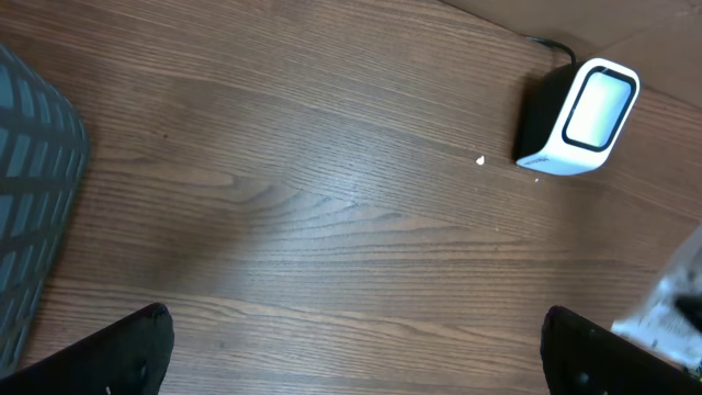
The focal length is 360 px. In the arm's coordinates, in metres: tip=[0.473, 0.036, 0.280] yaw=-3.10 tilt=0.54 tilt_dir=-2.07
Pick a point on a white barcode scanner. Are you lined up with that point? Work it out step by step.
White barcode scanner: pixel (581, 103)
Spot straight below the gripper: (268, 231)
Error right in the picture ≈ 0.322 m
Error up in the picture ≈ 0.141 m
Picture right, in the arm's axes = (cos(yaw), sin(yaw)) = (cos(-3.10), sin(-3.10)) = (-0.999, -0.042)
Picture up, in the arm's axes = (-sin(yaw), cos(yaw)) = (0.042, -0.999)
Move = error right × picture right + error up × picture up = 0.322 × (-0.999, -0.042) + 0.141 × (0.042, -0.999) = (-0.316, -0.154) m
Target = tip + move = (0.473, 0.036) + (-0.316, -0.154) = (0.157, -0.118) m
Length of the move = √((-0.316)² + (-0.154)²) = 0.352 m
Lined up (within 0.02 m)? 0.352 ≥ 0.02, so no
